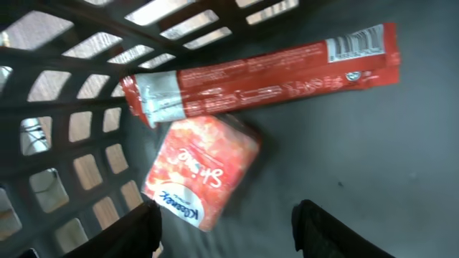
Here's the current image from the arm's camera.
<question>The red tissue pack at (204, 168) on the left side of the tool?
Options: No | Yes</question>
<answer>Yes</answer>
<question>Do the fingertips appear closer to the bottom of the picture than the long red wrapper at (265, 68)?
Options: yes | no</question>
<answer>yes</answer>
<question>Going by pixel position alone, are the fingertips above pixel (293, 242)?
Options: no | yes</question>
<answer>yes</answer>
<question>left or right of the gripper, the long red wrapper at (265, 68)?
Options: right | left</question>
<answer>right</answer>
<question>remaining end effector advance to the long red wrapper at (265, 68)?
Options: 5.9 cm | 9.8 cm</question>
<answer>5.9 cm</answer>
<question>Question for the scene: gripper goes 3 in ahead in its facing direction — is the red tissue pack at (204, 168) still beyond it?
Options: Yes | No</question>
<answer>No</answer>
